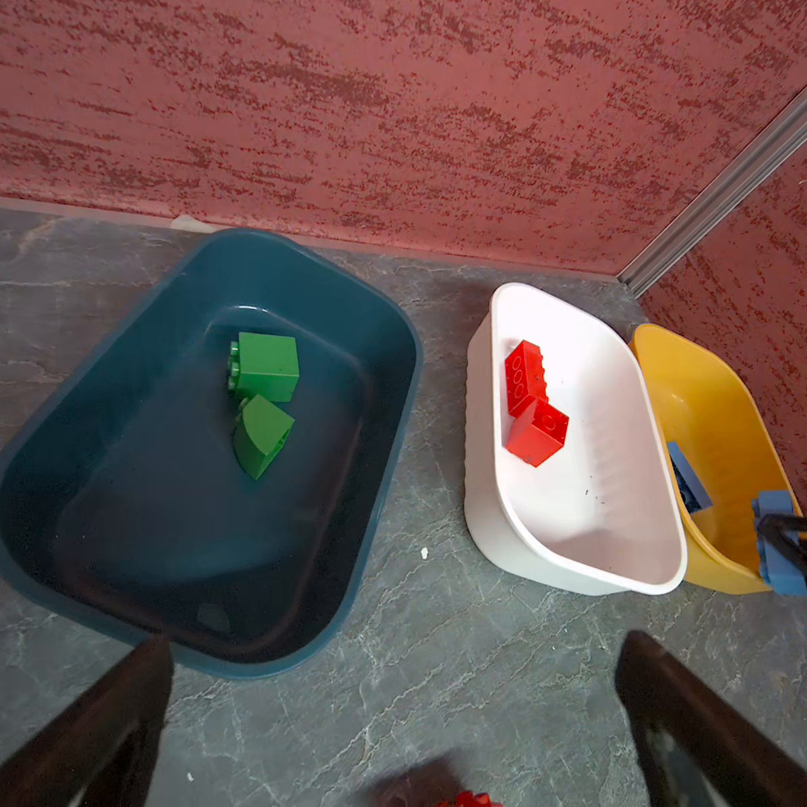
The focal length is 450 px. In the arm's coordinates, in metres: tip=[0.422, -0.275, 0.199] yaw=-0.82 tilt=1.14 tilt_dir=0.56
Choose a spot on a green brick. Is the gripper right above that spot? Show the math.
Green brick: pixel (262, 365)
Going straight down, the gripper lands at: (248, 721)
Offset right in the picture ~ -0.030 m (measured parallel to the ground, though from here the point appears right of the landing spot)
Offset up in the picture ~ 0.181 m
Picture right, in the arm's axes = (cos(yaw), sin(yaw)) = (cos(-0.82), sin(-0.82)) = (0.682, -0.731)
Picture up, in the arm's axes = (-sin(yaw), cos(yaw)) = (0.731, 0.682)
Move = offset right * picture right + offset up * picture up = -0.030 * (0.682, -0.731) + 0.181 * (0.731, 0.682) = (0.112, 0.145) m
Target = tip + move = (0.422, -0.275) + (0.112, 0.145) = (0.534, -0.130) m
Distance to move = sqrt(0.112**2 + 0.145**2) = 0.183 m
Lined up (within 0.02 m)? 0.183 >= 0.02, so no
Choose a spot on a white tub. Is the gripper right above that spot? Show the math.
White tub: pixel (576, 525)
Going straight down, the gripper lands at: (248, 721)
Offset right in the picture ~ 0.246 m
Offset up in the picture ~ 0.133 m
Picture right, in the arm's axes = (cos(yaw), sin(yaw)) = (cos(-0.82), sin(-0.82)) = (0.682, -0.731)
Picture up, in the arm's axes = (-sin(yaw), cos(yaw)) = (0.731, 0.682)
Move = offset right * picture right + offset up * picture up = 0.246 * (0.682, -0.731) + 0.133 * (0.731, 0.682) = (0.265, -0.089) m
Target = tip + move = (0.422, -0.275) + (0.265, -0.089) = (0.687, -0.364) m
Distance to move = sqrt(0.265**2 + (-0.089)**2) = 0.280 m
Lined up (within 0.02 m)? 0.280 >= 0.02, so no
